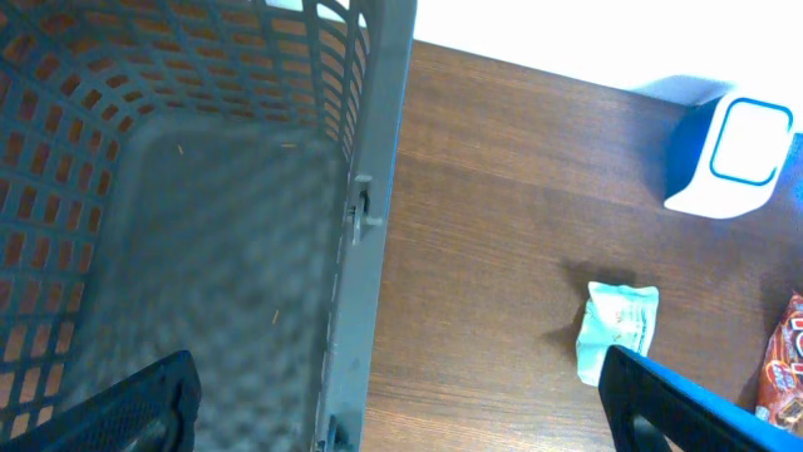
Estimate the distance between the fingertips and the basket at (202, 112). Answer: 43.1cm
